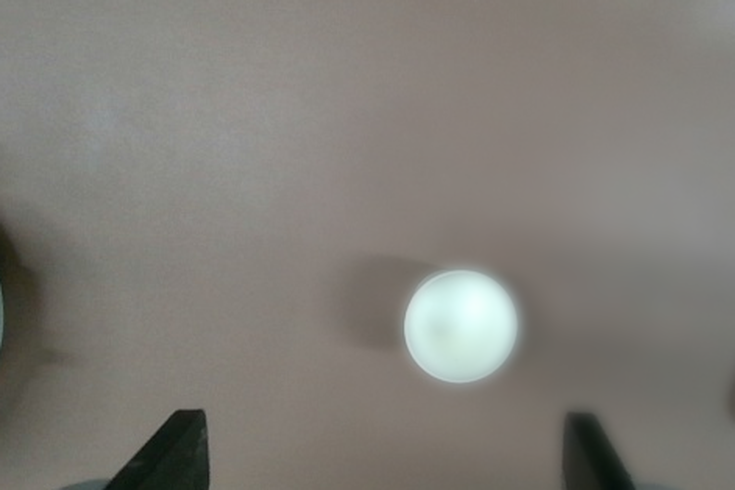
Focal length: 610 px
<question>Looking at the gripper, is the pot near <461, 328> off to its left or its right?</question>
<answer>I'm going with right.</answer>
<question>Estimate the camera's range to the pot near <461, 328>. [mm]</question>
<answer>Close to 486 millimeters.</answer>
